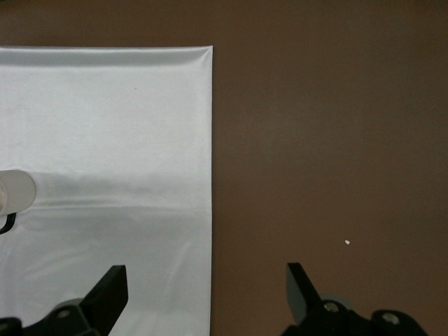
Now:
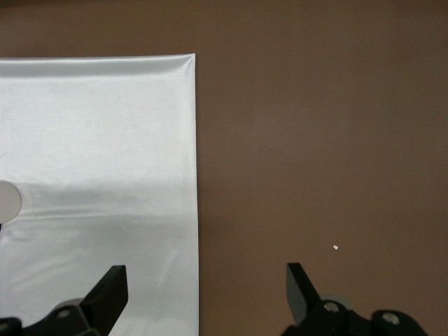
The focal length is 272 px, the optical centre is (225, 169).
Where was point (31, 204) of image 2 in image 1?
[46, 193]
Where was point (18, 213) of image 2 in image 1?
[32, 202]
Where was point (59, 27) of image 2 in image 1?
[76, 16]
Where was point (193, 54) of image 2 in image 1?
[211, 47]
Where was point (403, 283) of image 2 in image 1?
[413, 279]
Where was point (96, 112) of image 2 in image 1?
[112, 103]
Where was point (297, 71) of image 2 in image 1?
[314, 66]
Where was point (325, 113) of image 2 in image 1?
[341, 109]
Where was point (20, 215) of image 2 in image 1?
[34, 204]
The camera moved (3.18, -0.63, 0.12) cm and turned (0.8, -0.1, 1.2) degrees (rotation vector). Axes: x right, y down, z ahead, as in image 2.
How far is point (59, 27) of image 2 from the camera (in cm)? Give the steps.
Match in image 1: (76, 16)
Lens distortion: small
Without the rotation = (76, 16) rotated by (-0.8, 0.1, -1.2) degrees = (75, 24)
Shift in x = 75 - 59 = 16 px
Pixels from centre = 75 - 225 = -150 px
Depth = (focal length × move right - pixels from centre × move ahead) / shift = (272 × 3.18 - (-150) × 0.12) / 16 = (864.96 - (-18)) / 16 = 882.96 / 16 = 55.2 cm
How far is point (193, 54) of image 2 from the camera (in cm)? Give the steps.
Match in image 1: (211, 47)
Lens distortion: small
Without the rotation = (211, 47) rotated by (-0.8, 0.1, -1.2) degrees = (209, 52)
Shift in x = 209 - 193 = 16 px
Pixels from centre = 209 - 225 = -16 px
Depth = (focal length × move right - pixels from centre × move ahead) / shift = (272 × 3.18 - (-16) × 0.12) / 16 = (864.96 - (-1.92)) / 16 = 866.88 / 16 = 54.2 cm
